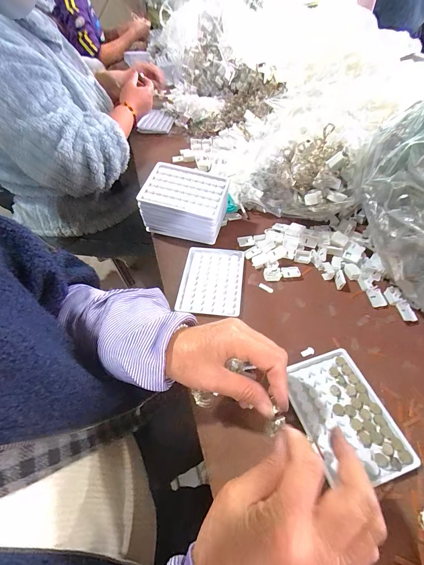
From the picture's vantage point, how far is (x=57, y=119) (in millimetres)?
518

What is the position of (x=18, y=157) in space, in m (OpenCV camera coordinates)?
(-0.394, -0.254, 0.542)

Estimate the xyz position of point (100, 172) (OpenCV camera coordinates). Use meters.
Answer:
(-0.246, -0.243, 0.588)

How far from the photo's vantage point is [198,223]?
0.424 m

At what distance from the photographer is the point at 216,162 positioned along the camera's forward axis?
62.8 centimetres

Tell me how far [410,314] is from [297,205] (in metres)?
0.235

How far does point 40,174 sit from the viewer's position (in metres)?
0.571

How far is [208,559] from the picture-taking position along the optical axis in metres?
0.178

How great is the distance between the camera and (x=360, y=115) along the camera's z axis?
55.4 cm

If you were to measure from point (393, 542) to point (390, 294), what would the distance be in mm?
285

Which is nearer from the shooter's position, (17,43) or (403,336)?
(403,336)

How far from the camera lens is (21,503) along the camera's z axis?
18.9 cm

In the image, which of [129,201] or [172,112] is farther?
[172,112]

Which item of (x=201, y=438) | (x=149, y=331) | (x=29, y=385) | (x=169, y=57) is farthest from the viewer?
(x=169, y=57)

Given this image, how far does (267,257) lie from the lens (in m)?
0.438

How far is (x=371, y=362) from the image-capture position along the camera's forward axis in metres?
0.343

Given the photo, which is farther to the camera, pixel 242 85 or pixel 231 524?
pixel 242 85

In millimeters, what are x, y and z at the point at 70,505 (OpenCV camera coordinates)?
(-120, 188, 225)

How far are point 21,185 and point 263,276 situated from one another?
64.2cm

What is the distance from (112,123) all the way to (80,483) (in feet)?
2.134

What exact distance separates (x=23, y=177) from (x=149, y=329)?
61.5 centimetres

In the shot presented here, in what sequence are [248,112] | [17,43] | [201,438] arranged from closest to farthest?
[201,438] → [17,43] → [248,112]

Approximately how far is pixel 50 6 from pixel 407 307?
993 millimetres
